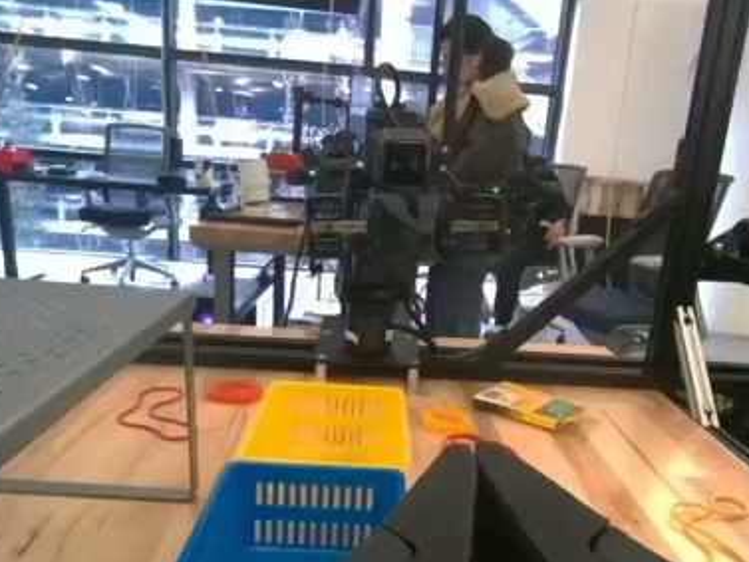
Question: I'm trying to aim at the blue basket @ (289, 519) — tell me the sideways and up/down shift.
Answer: left: 3.7 inches and down: 7.2 inches

Question: Along the approach axis only, how far from the fingertips to the blue basket?
Answer: approx. 10.1 inches

